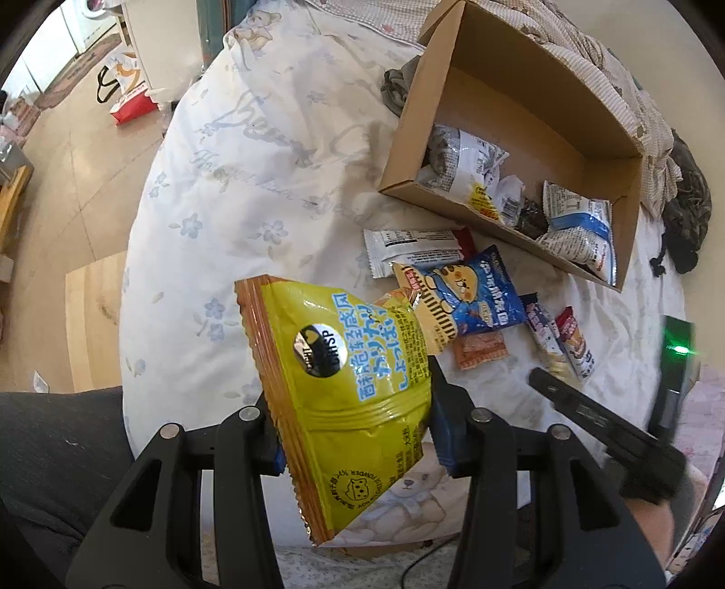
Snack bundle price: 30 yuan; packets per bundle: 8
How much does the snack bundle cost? The snack bundle costs 30 yuan.
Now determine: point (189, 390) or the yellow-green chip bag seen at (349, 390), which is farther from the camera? point (189, 390)
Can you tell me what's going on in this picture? A black gripper holds a shiny yellow-green snack bag above a bed, where more packets lie beside and inside an open box.
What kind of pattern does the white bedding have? It has a print of blue-grey flowers and leaves.
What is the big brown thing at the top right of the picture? An open cardboard box
